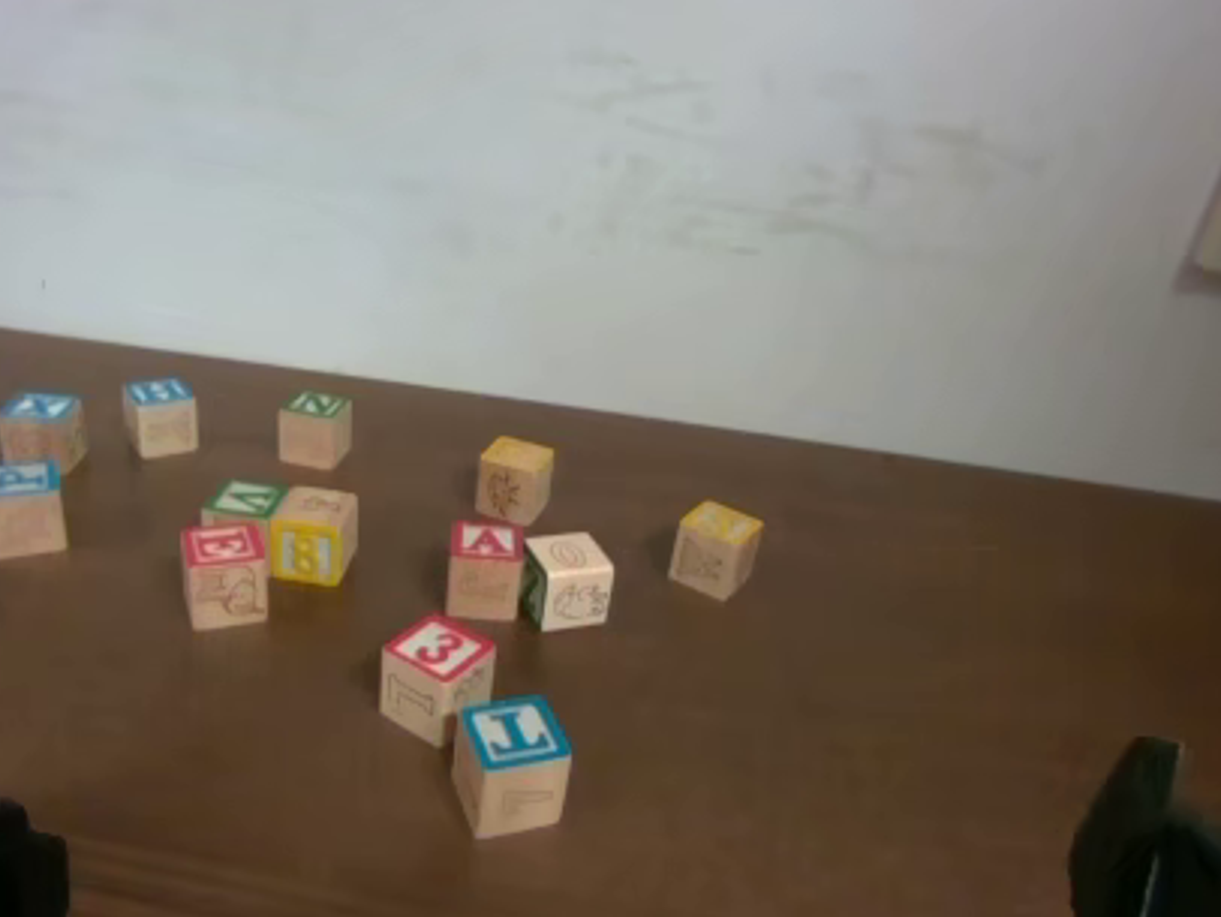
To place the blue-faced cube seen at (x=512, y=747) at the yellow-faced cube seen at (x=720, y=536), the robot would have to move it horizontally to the right in the image.
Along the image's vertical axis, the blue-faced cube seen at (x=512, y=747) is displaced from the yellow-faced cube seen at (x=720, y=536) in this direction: down.
